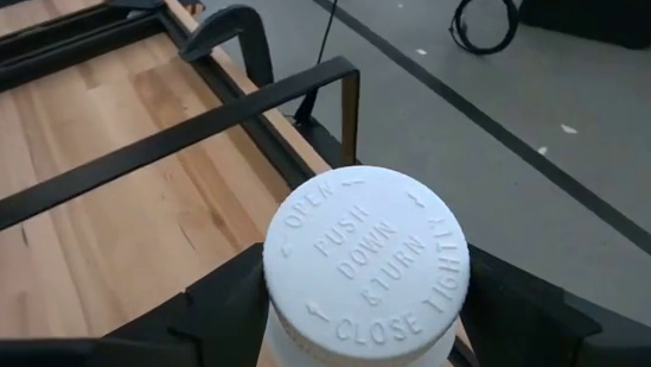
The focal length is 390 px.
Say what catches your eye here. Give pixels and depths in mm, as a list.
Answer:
- white-capped bottle (367, 266): 91 mm

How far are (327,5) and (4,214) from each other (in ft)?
7.288

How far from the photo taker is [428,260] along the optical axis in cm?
9.2

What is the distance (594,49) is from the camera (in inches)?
69.92

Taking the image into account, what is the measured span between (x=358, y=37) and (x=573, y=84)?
983 mm

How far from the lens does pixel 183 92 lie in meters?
0.415

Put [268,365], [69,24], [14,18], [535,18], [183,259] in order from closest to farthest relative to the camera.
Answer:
1. [268,365]
2. [183,259]
3. [69,24]
4. [14,18]
5. [535,18]

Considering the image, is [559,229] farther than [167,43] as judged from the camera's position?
Yes

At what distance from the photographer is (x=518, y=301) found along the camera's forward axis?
7.3cm

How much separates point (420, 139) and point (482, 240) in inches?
18.07

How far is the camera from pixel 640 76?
65.31 inches

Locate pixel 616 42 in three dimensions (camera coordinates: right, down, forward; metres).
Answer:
(1.350, -0.655, 1.779)

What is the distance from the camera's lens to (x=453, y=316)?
8.6 centimetres

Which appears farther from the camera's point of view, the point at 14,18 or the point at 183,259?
the point at 14,18

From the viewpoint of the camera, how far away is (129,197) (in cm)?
33.5

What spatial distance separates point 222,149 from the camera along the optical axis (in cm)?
36.5

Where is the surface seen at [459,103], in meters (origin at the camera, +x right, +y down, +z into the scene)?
(0.552, -0.327, 1.590)

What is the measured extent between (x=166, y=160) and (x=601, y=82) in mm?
1899
